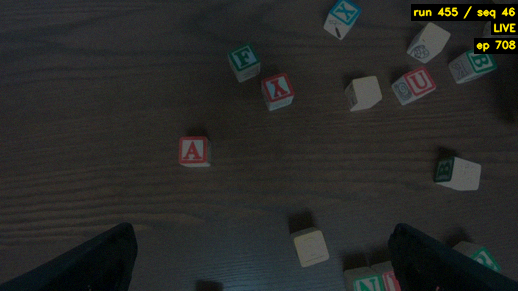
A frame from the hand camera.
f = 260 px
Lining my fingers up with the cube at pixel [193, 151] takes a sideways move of 7.3 cm to the left.
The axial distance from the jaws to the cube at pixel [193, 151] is 18.4 cm.
